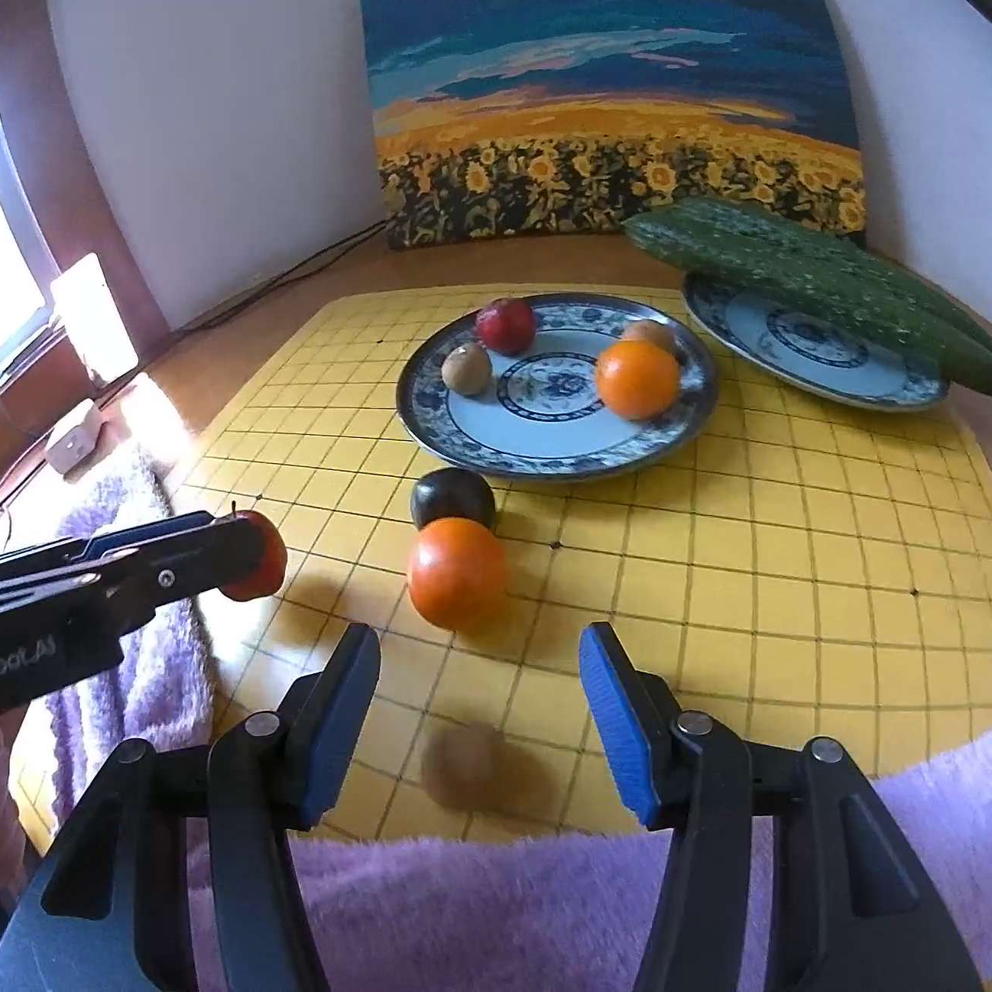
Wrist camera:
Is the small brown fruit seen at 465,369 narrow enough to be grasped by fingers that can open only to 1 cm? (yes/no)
no
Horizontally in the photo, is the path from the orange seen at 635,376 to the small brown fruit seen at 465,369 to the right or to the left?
left
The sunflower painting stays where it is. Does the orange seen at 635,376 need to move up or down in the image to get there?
up
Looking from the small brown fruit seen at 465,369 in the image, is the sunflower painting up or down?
up
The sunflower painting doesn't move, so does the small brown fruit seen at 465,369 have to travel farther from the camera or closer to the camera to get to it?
farther
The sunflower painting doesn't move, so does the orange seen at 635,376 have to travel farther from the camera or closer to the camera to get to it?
farther
